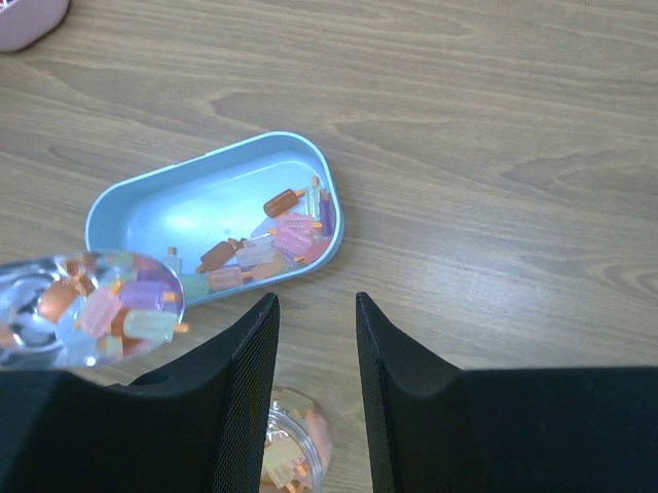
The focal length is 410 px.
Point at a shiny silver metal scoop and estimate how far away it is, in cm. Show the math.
Pixel: (85, 308)
Endpoints: (87, 252), (94, 365)
Span in pixels = √((94 − 87)² + (365 − 252)²) = 113 px
True span ≈ 6.0 cm
Distance from the camera = focal length × true span / span in pixels = 410 × 6.0 / 113 = 21.8 cm
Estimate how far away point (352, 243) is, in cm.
31.4
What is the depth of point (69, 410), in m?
0.04
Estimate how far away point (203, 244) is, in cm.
32.6
